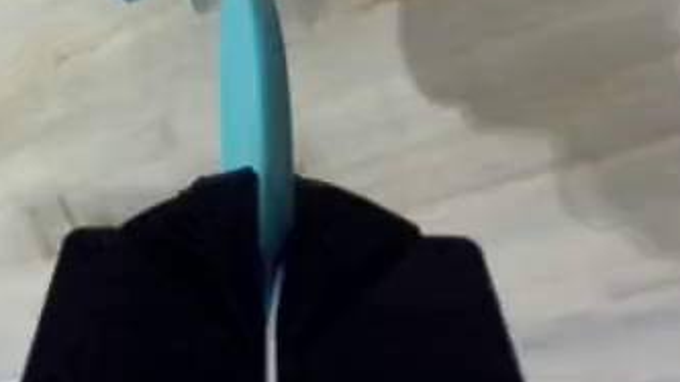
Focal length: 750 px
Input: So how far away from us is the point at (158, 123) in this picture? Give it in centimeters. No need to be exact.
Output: around 55 cm
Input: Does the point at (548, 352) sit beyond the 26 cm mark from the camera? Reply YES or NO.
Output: YES
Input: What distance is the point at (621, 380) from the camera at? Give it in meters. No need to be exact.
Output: around 0.51 m
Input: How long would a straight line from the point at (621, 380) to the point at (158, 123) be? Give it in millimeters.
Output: around 363 mm
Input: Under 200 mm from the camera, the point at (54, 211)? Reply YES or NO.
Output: NO
